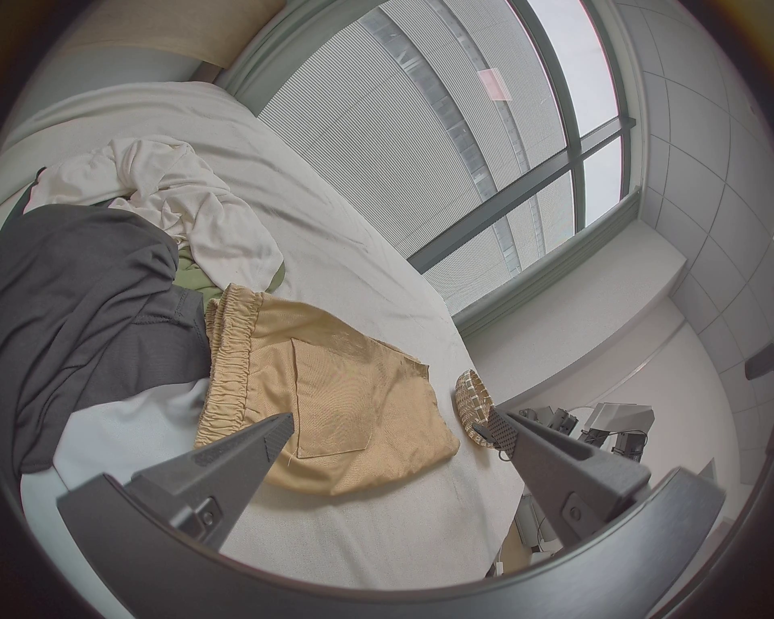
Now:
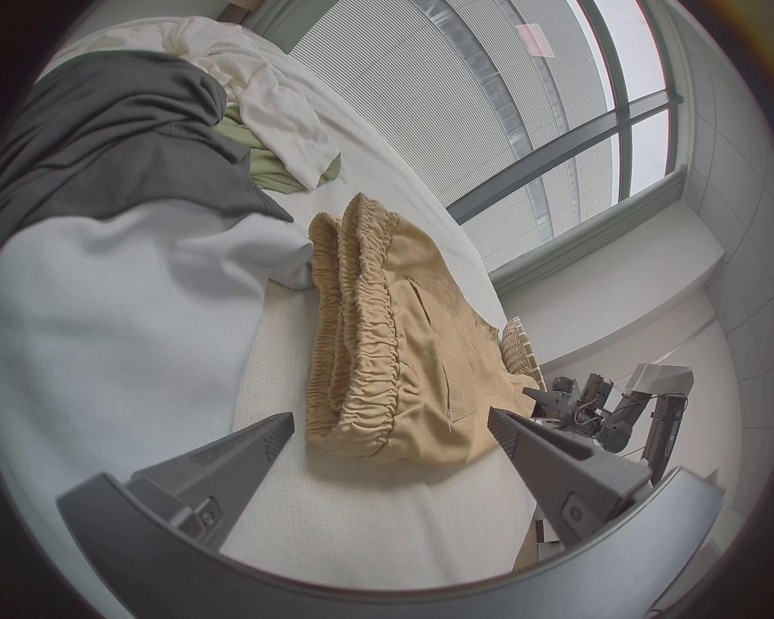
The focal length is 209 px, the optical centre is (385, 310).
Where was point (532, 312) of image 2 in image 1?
[502, 346]
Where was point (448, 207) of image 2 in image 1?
[416, 251]
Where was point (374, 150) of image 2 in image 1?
[332, 221]
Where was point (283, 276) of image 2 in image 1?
hidden
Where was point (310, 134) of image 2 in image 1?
[254, 254]
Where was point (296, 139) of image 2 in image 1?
[241, 261]
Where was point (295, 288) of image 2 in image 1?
hidden
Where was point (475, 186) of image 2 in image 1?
[441, 230]
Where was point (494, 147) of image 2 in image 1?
[458, 192]
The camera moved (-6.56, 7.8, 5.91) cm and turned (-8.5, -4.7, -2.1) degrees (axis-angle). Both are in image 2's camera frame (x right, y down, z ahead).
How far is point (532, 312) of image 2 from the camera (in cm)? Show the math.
Same point in image 1: (502, 346)
Lens distortion: too large to triangulate
Depth by eye ≈ 174.1 cm
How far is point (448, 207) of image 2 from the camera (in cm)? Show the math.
Same point in image 1: (416, 251)
Lens distortion: too large to triangulate
Depth by eye ≈ 135.2 cm
